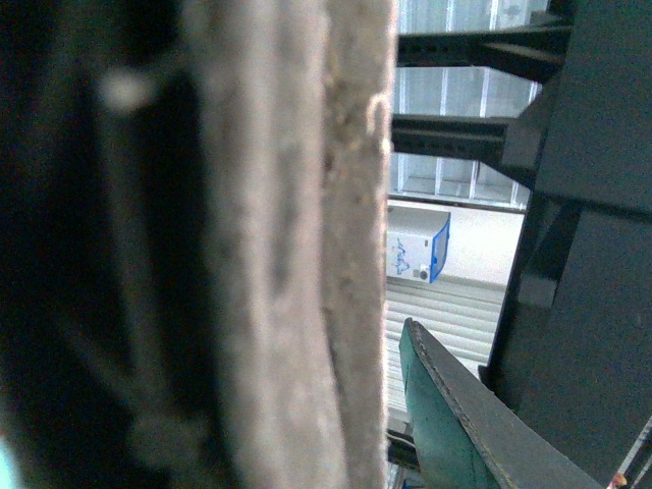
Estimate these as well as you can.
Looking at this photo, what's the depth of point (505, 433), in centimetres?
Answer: 6.4 centimetres.
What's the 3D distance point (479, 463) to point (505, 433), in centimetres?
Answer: 0.7 centimetres.
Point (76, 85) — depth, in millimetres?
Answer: 69 millimetres.
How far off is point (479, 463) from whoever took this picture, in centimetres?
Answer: 6.1 centimetres.
